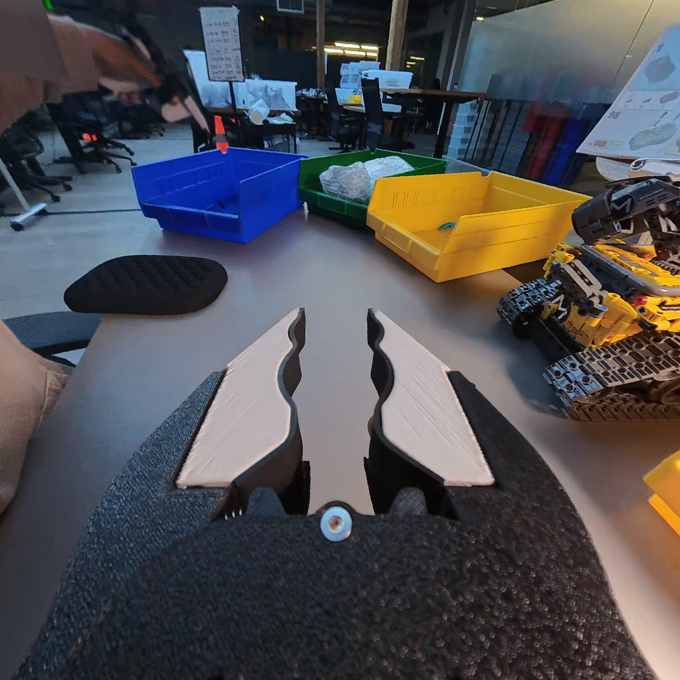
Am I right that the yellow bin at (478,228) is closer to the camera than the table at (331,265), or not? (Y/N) Y
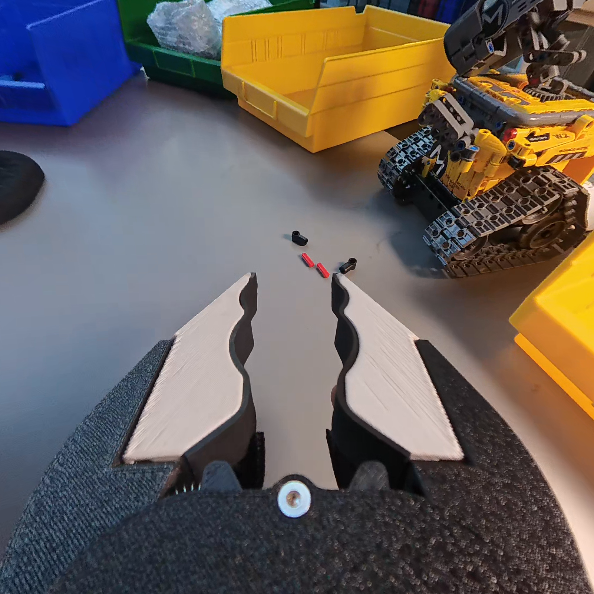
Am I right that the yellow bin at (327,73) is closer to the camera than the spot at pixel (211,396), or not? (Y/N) N
